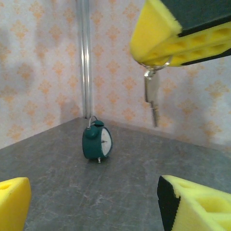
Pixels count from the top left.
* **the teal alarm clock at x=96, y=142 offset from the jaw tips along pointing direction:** 13 inches
